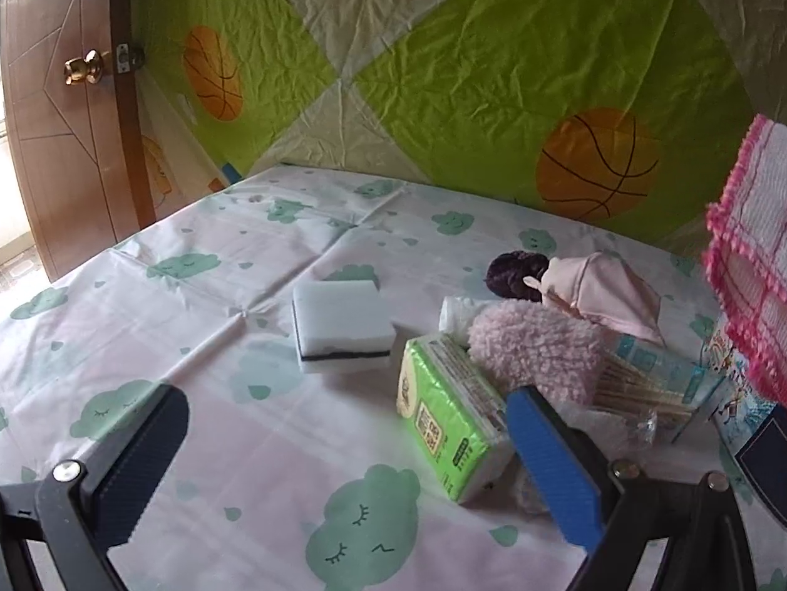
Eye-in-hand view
Query: If I stand where the camera is, which way do I move my hand to go from the white sponge to the brass knob, left or right?
Result: left
Query: In standard image pixel coordinates, would the check x(the green tissue pack) < x(the brass knob) pass?
Result: no
Query: Suppose an object were set at the exact midpoint of the pale blue packet near column 650, row 376 and the green tissue pack. Would it show up right of the pale blue packet near column 650, row 376 in the image?
Result: no
Query: Which object has less sideways clearance from the picture's right border, the white sponge or the pale blue packet near column 650, row 376?
Result: the pale blue packet
Query: If the left half of the photo were blacked out, could you still see the part of the pale cloth near column 182, row 352?
Result: no
